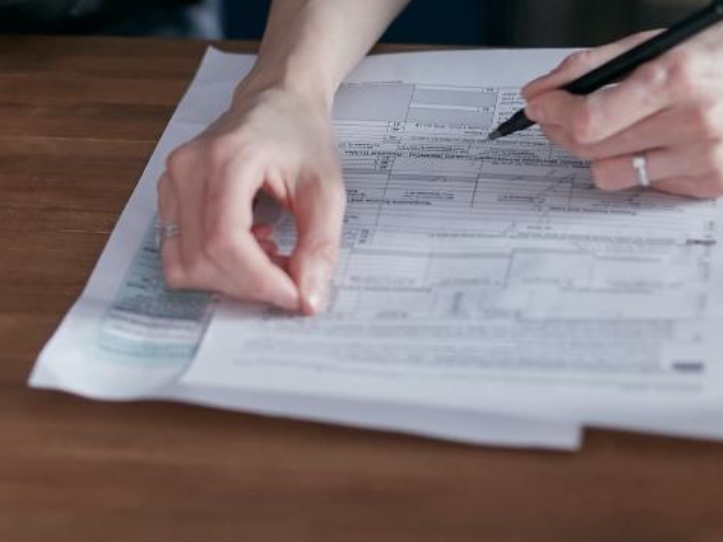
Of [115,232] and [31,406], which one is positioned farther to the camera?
[115,232]

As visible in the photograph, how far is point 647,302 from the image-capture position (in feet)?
2.43

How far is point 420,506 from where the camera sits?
0.64 metres

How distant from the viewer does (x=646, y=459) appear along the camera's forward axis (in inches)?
26.0

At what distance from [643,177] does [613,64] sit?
0.06 meters

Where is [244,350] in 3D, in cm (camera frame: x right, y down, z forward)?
(-5, 4, 72)

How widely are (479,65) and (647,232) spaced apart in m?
0.23

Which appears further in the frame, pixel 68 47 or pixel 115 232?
pixel 68 47

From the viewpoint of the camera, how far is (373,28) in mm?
992

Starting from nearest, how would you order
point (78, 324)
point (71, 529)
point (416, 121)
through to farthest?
1. point (71, 529)
2. point (78, 324)
3. point (416, 121)

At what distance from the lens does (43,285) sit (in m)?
0.79

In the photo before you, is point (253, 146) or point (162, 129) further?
point (162, 129)

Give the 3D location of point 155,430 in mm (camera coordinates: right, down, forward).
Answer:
(-87, 68, 687)

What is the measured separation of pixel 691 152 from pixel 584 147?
5 centimetres

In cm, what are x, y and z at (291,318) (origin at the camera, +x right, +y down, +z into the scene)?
(-3, 2, 75)

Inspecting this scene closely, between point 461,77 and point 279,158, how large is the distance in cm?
21

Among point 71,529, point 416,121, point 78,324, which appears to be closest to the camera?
point 71,529

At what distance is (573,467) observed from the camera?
2.16ft

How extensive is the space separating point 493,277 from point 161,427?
176 mm

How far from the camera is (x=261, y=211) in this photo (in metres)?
0.84

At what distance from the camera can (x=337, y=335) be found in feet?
2.40

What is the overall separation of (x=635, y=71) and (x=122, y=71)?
1.15 ft

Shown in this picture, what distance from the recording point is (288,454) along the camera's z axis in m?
0.67
